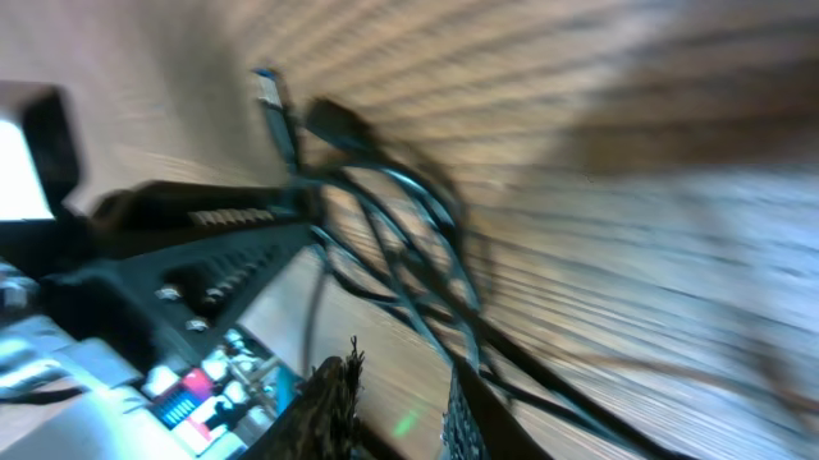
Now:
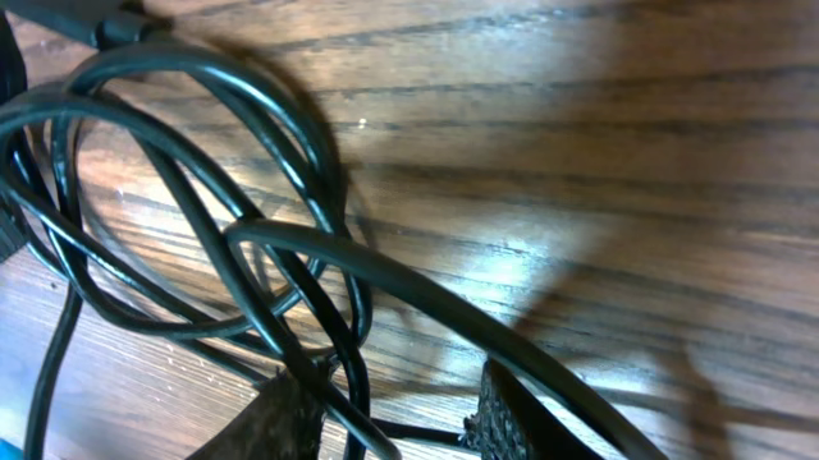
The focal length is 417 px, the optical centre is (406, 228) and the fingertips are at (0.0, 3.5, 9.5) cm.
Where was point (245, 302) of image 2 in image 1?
[404, 297]
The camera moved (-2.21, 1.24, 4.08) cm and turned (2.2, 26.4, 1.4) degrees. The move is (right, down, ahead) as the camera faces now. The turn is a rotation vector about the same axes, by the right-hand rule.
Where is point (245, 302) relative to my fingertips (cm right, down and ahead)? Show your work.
Match in image 1: (404, 297)
Lens distortion: too large to triangulate
Depth by eye ≈ 7.7 cm
Right of the camera = (x − centre x) × depth / focal length = (245 − 406) × 7.7 / 417 = -3.0 cm
Down from the camera = (y − centre y) × depth / focal length = (302 − 228) × 7.7 / 417 = 1.4 cm
From the fingertips = (right, down, depth) − fingertips = (-3.0, 1.4, 7.7) − (0.0, 3.5, 9.5) = (-3.0, -2.1, -1.8) cm
Between the fingers? no
